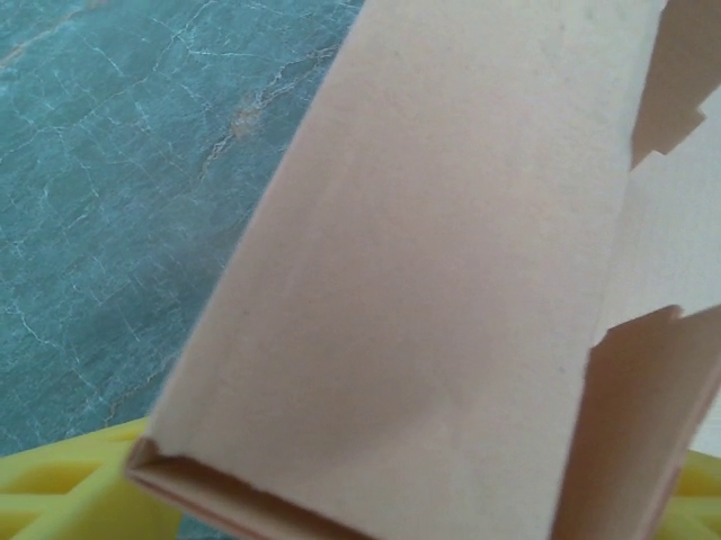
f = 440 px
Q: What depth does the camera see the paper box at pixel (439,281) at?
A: approx. 4.9 cm
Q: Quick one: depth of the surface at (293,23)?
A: approx. 19.2 cm
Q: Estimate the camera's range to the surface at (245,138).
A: approx. 17.3 cm
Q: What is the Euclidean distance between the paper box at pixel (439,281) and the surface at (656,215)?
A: approx. 14.6 cm
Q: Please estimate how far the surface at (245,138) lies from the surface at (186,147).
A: approx. 2.3 cm
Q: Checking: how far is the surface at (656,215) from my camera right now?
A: approx. 15.5 cm
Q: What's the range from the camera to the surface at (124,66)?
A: approx. 18.7 cm
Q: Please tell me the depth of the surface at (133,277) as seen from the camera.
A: approx. 15.6 cm
